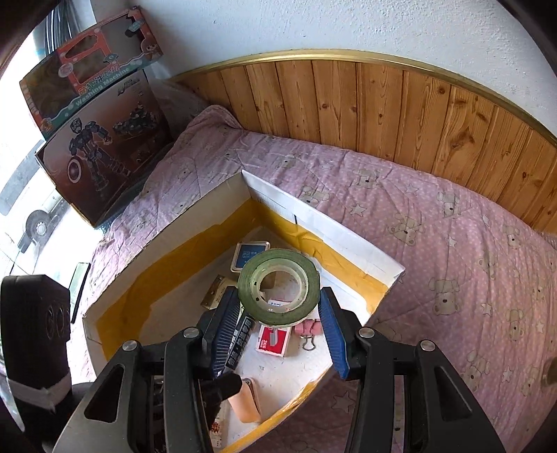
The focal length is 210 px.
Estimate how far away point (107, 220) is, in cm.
49.3
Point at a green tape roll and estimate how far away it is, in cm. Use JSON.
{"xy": [273, 260], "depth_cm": 12.9}
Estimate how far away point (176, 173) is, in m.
0.514
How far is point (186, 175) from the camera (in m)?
0.500
